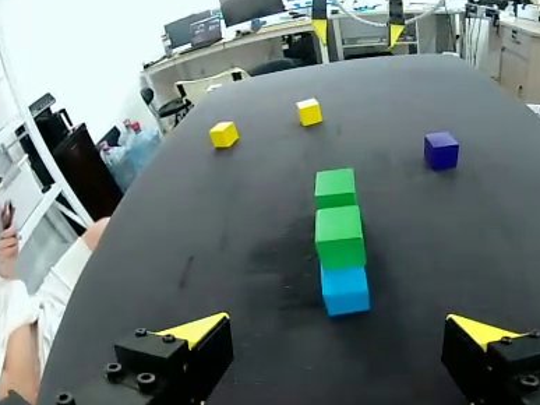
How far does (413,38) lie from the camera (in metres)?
2.20

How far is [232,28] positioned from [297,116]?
8.785 ft

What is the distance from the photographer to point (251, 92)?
658mm

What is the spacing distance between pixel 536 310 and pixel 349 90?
1.602ft

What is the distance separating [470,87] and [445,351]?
0.54m

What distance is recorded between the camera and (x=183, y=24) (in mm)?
2529

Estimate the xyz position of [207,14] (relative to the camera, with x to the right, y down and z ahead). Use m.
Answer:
(-0.726, -1.833, 2.456)

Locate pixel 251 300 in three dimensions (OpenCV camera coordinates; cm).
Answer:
(-1.7, 8.0, 23.2)

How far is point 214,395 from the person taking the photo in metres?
0.18

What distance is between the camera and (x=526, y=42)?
1.08 m

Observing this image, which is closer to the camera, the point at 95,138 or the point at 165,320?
the point at 165,320

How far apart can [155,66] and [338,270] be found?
2.90 m

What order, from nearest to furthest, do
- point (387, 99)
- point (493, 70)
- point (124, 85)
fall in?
point (387, 99)
point (493, 70)
point (124, 85)

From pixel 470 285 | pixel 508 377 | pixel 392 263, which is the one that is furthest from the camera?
pixel 392 263

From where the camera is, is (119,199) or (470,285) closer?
(470,285)

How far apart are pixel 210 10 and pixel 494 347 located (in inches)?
123.90

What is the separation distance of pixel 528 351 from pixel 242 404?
7.05 inches

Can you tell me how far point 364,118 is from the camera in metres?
0.41

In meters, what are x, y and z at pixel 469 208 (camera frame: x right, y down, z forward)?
(0.185, 0.005, 0.230)

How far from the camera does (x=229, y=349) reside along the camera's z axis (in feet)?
0.34

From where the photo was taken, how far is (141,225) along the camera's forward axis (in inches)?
14.42

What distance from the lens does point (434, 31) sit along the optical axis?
2161 mm

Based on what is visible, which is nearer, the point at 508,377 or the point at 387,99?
the point at 508,377
